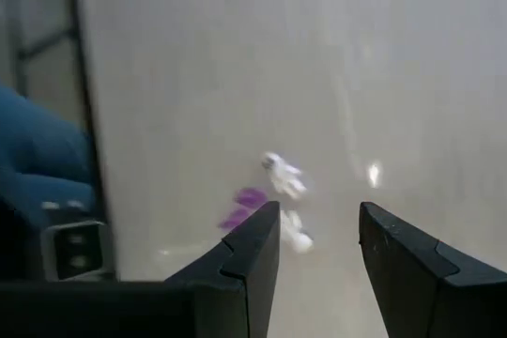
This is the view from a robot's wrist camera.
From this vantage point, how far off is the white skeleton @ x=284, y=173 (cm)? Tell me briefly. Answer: 20.2 cm.
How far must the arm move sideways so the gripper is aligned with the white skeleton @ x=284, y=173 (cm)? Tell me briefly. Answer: 1.9 cm left or so.
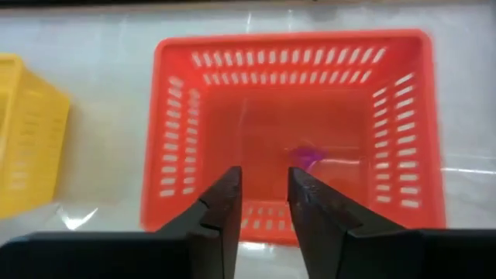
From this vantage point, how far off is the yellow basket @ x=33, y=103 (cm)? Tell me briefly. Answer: 17.5 cm.
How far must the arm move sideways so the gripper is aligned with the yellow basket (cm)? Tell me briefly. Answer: 15.9 cm left or so.
